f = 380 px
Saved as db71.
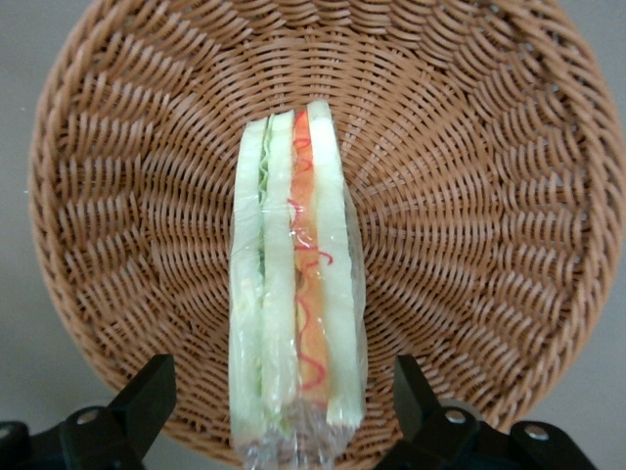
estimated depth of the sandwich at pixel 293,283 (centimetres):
15
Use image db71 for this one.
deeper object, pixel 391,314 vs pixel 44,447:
pixel 391,314
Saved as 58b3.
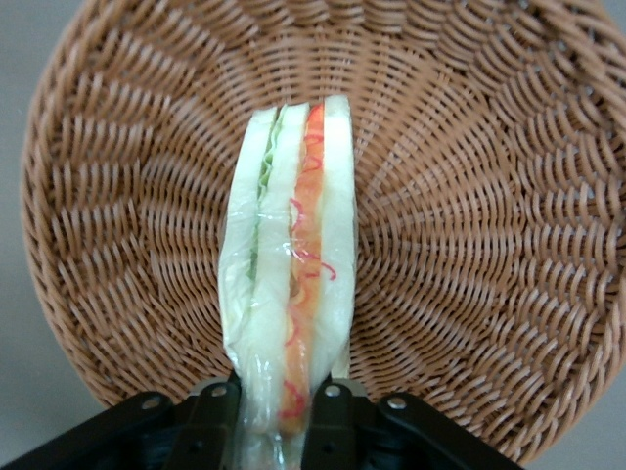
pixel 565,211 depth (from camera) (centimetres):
18
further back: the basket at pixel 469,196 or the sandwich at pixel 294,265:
basket
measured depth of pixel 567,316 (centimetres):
18
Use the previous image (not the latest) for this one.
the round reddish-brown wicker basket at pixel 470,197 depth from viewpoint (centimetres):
21
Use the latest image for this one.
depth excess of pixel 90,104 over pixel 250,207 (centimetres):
3
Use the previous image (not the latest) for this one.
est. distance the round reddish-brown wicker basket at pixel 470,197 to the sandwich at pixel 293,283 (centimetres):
12
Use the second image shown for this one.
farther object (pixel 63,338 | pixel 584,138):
pixel 63,338
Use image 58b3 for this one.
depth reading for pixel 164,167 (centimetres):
21
